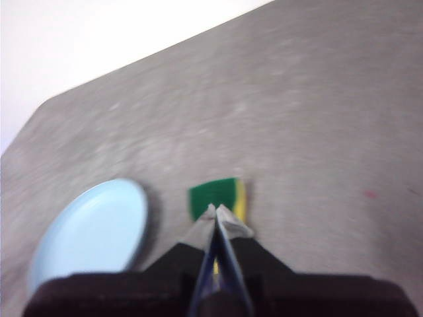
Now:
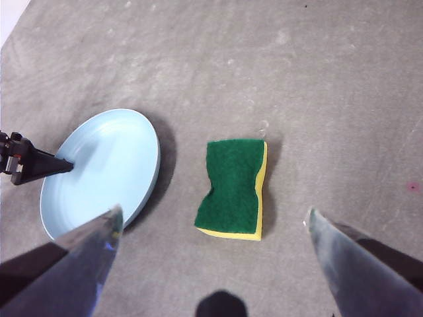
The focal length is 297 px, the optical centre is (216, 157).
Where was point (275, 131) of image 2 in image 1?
[246, 174]
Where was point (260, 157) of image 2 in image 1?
[236, 190]
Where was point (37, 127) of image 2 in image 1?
[30, 214]
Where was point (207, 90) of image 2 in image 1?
[185, 155]
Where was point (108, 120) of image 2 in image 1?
[97, 195]
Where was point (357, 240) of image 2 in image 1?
on the gripper
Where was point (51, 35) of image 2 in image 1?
[45, 140]
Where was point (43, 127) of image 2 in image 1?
[34, 216]
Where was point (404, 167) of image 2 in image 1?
[357, 179]
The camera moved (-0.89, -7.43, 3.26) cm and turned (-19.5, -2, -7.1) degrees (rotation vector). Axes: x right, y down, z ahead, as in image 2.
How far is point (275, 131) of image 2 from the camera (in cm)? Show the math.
Same point in image 1: (246, 174)
Lens distortion: small
Without the rotation = (246, 174) rotated by (19.5, 2, 7.1) degrees = (262, 75)
Parallax in y = 75 - 131 = -56 px
Pixels from centre = 75 - 157 = -82 px
Depth = (focal length * move down - pixels from centre * move ahead) / parallax = (297 * (-7.43) - (-82) * 3.26) / (-56) = (-2206.71 - (-267.32)) / (-56) = -1939.39 / (-56) = 34.6 cm
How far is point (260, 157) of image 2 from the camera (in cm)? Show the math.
Same point in image 1: (236, 190)
Lens distortion: small
Without the rotation = (236, 190) rotated by (19.5, 2, 7.1) degrees = (249, 91)
Parallax in y = 91 - 157 = -66 px
Pixels from centre = 91 - 157 = -66 px
Depth = (focal length * move down - pixels from centre * move ahead) / parallax = (297 * (-7.43) - (-66) * 3.26) / (-66) = (-2206.71 - (-215.16)) / (-66) = -1991.55 / (-66) = 30.2 cm
